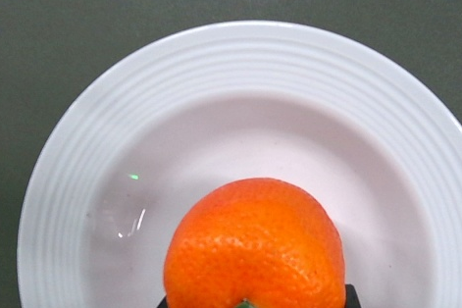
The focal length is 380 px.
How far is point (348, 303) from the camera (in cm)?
13.9
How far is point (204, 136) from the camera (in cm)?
18.1
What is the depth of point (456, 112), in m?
0.183
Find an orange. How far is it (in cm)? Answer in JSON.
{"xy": [254, 270], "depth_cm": 11.4}
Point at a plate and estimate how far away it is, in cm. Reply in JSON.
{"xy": [264, 45], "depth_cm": 16.0}
